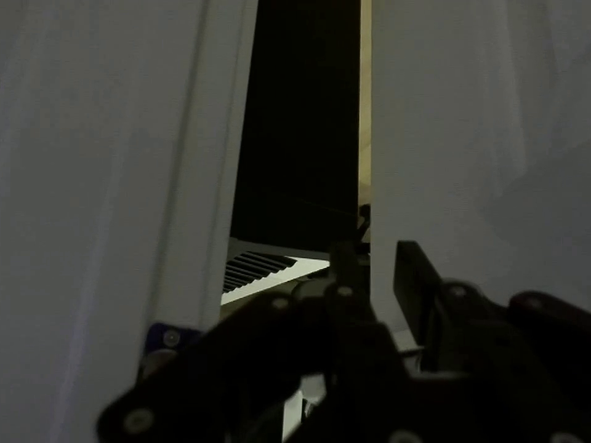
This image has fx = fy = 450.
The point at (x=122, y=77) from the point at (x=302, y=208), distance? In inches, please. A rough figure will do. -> 16 inches
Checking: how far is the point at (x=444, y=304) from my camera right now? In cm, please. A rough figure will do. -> 12 centimetres
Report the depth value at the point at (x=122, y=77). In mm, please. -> 286 millimetres
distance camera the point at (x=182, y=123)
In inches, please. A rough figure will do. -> 12 inches
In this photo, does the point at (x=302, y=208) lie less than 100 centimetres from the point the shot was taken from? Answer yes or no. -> yes
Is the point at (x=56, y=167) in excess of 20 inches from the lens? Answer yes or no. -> no
